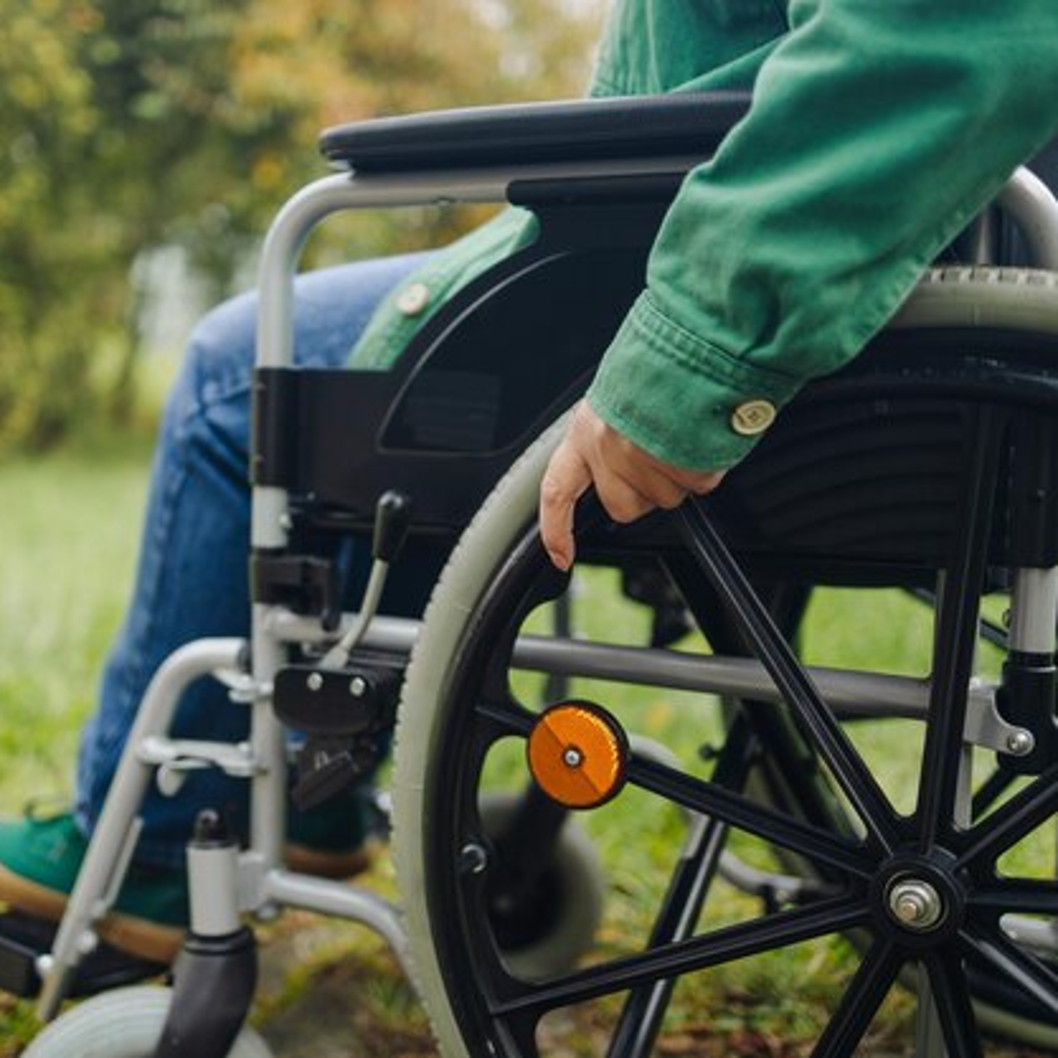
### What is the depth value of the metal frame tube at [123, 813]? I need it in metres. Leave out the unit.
1.24

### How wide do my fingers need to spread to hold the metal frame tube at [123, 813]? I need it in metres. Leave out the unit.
0.02

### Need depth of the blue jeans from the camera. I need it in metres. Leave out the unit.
1.27

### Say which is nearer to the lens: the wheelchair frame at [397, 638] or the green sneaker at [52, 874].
wheelchair frame

